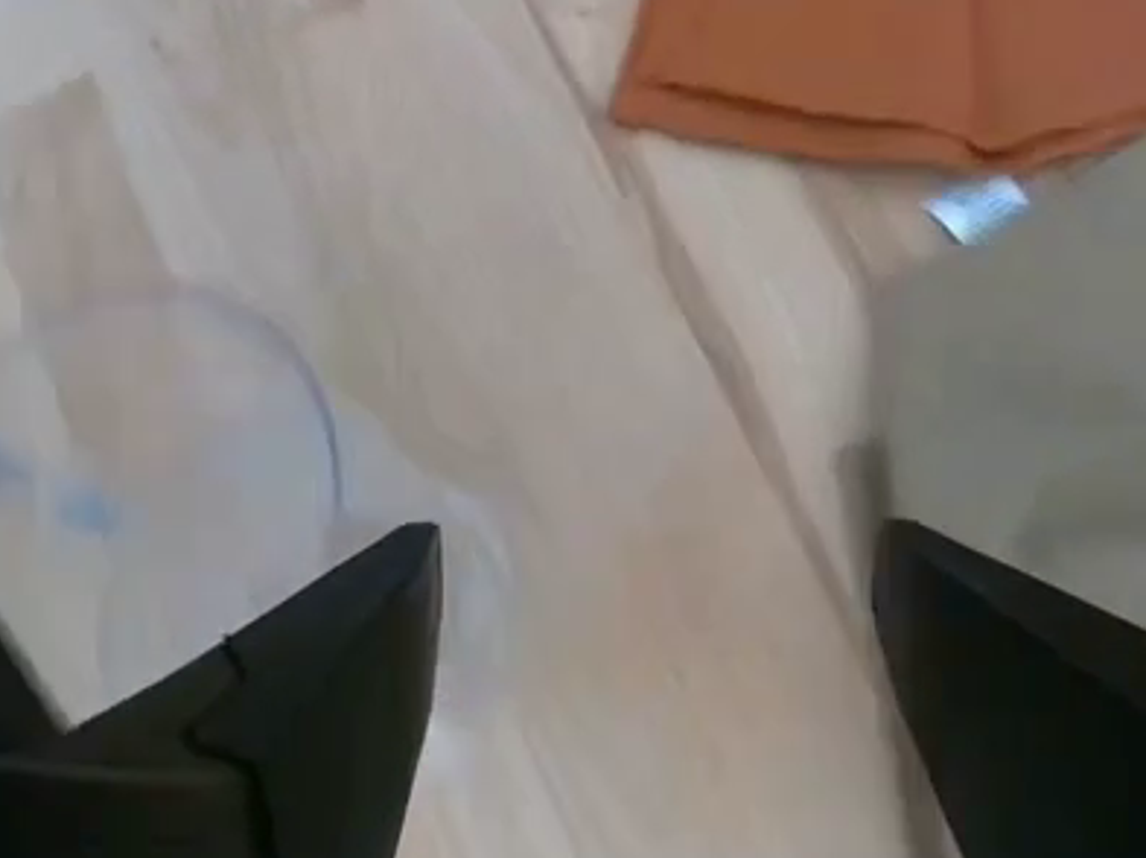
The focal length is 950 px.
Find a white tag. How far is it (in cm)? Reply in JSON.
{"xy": [972, 208], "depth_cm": 27.4}
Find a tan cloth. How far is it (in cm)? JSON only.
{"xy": [955, 18], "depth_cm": 27.3}
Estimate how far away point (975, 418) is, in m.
0.246
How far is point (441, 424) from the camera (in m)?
0.280
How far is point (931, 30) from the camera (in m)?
0.273
